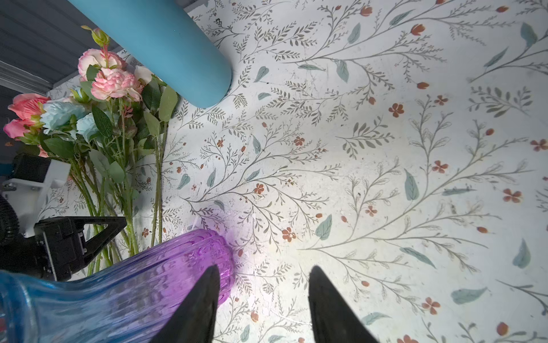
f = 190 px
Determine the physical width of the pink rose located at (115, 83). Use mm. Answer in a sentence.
My estimate is 46 millimeters.

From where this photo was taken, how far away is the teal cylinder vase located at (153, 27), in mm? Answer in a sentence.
Its depth is about 217 millimeters.

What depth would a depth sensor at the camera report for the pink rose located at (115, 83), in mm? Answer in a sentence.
The depth is 330 millimeters.

